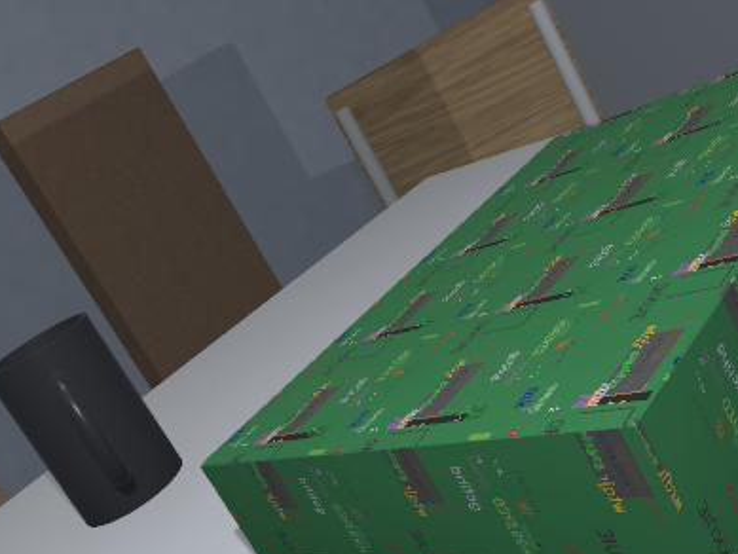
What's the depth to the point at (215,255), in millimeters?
2567

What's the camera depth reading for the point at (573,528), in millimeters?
277

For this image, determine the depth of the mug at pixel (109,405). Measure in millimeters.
546

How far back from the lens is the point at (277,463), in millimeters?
347

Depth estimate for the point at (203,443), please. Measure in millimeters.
597

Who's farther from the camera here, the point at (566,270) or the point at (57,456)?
point at (57,456)

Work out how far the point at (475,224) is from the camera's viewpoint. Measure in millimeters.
494

